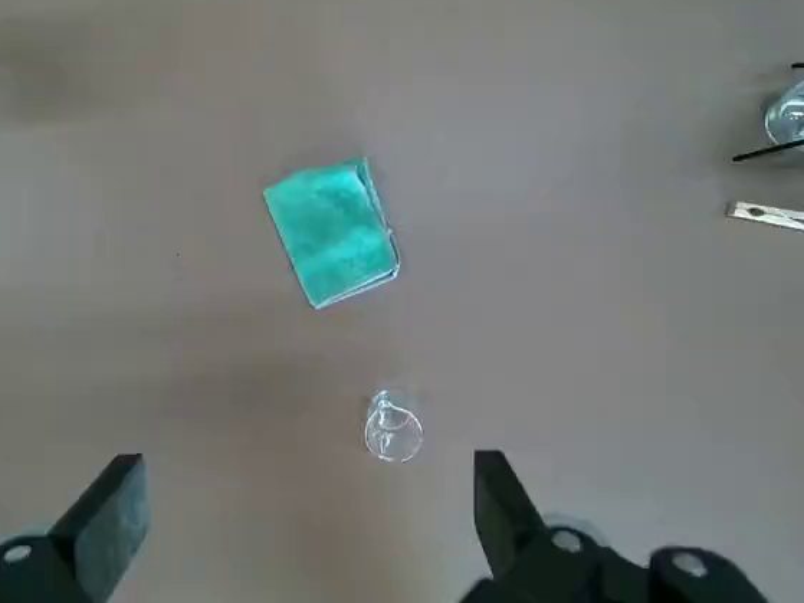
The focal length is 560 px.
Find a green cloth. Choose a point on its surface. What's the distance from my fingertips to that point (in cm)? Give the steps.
Where the fingertips would meet: at (315, 455), depth ~ 15.6 cm
Green cloth: at (325, 210), depth ~ 61.9 cm
Forward = object depth - fingertip depth = 61.9 - 15.6 = 46.3 cm
Right of the fingertips ~ -1.4 cm
Down from the fingertips ~ -10.9 cm
Straight-line distance = sqrt(forward**2 + right**2 + down**2) = sqrt(46.3**2 + (-1.4)**2 + (-10.9)**2) = 47.6 cm
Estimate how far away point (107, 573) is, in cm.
12.0
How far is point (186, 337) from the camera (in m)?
0.650
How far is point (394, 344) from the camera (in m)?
0.642
